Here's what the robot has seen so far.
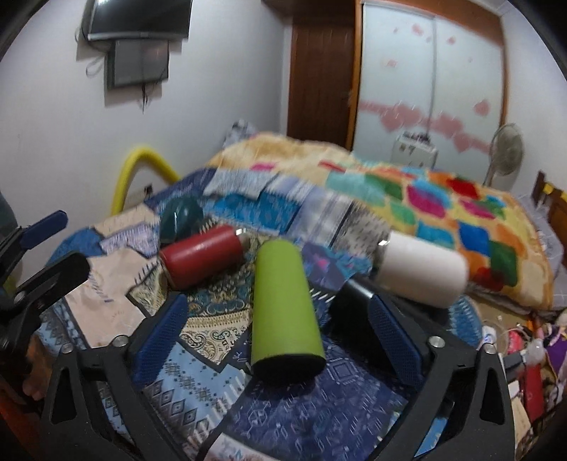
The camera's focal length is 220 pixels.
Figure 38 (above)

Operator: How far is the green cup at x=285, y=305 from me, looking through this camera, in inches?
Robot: 7.6 inches
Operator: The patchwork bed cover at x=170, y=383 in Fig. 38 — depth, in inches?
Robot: 6.2 inches
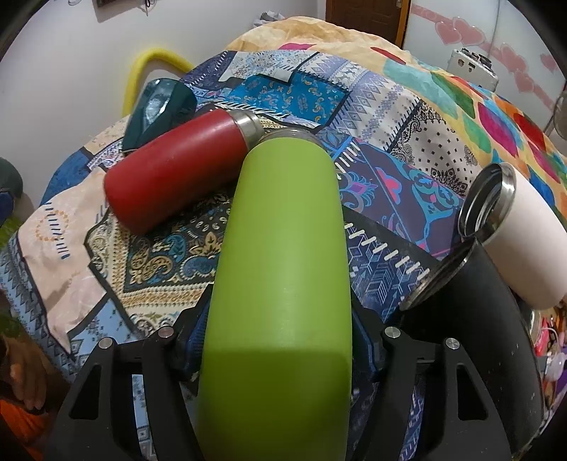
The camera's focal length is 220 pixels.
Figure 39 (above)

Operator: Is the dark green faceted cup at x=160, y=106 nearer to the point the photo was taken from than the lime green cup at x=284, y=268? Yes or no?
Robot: No
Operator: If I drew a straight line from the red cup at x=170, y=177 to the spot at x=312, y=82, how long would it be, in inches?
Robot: 13.7 inches
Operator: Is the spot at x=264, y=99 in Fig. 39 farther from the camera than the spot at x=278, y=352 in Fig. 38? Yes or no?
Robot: Yes
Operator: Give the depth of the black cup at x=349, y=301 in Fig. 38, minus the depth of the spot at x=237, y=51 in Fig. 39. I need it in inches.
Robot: -9.8 inches
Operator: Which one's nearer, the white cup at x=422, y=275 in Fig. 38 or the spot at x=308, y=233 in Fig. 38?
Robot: The white cup at x=422, y=275 in Fig. 38
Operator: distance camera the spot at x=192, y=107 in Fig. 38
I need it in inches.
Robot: 52.3 inches
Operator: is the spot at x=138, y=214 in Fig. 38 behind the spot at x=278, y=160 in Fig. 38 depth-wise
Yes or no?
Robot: No
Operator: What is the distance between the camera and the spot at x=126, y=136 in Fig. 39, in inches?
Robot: 6.4 inches
